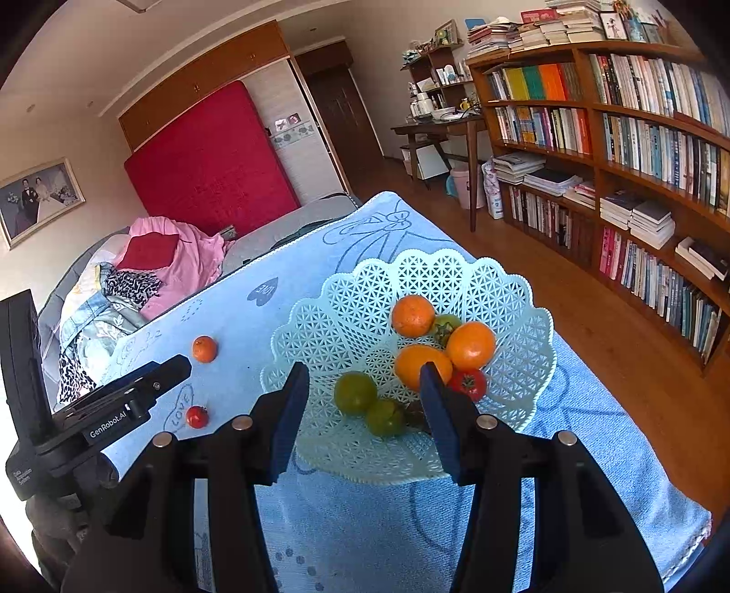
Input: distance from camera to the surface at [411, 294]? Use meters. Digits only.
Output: 0.281
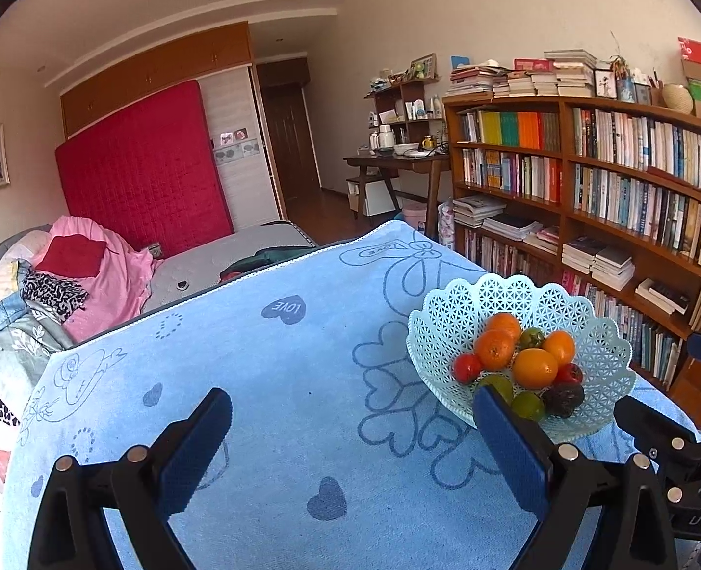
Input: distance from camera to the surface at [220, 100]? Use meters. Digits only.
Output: 2.633
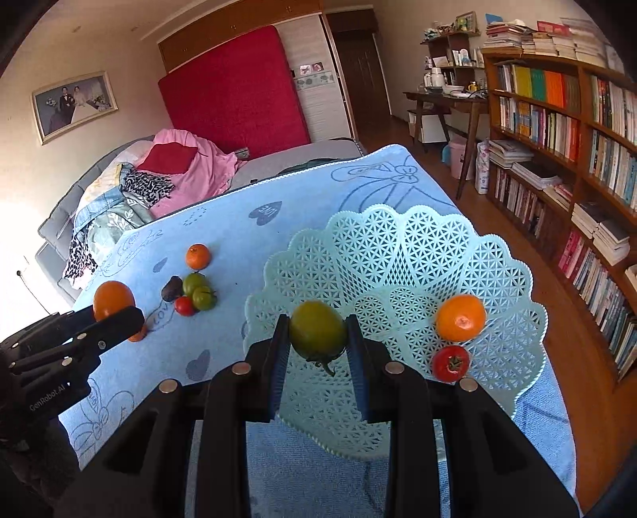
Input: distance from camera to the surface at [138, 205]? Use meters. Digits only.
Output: 1.020
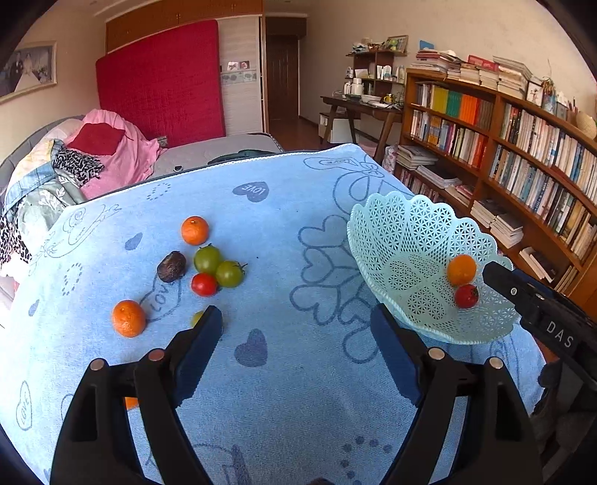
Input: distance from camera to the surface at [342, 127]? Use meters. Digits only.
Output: 2.602
